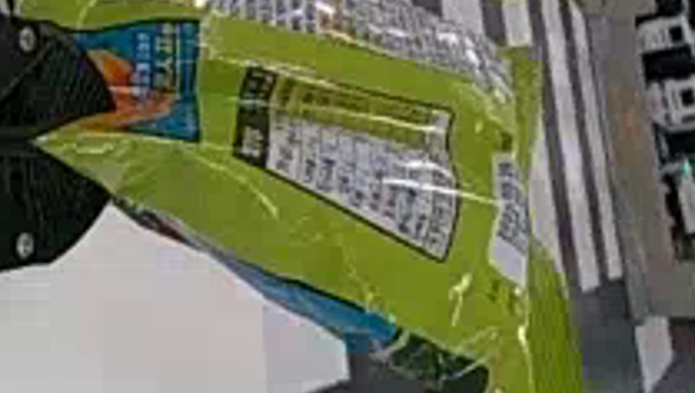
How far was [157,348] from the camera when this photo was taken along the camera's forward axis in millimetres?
465

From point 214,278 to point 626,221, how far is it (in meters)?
6.188

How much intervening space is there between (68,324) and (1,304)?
4.3 cm

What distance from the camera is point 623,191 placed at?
6333mm

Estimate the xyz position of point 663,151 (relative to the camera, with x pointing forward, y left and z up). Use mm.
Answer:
(8968, -3917, 568)

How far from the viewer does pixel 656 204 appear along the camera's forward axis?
6.879 meters

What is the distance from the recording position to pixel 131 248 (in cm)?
45.5

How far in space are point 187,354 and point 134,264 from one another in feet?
0.247

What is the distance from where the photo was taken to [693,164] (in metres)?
8.421

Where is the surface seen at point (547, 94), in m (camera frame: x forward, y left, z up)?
(4.558, -1.263, 0.649)

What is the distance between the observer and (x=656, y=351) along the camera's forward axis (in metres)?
6.831

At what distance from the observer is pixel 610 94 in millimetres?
6439

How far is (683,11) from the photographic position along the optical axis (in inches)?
323.22

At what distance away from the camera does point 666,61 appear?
8.372m

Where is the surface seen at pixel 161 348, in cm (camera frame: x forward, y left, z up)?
(46.9, 11.9, -9.6)
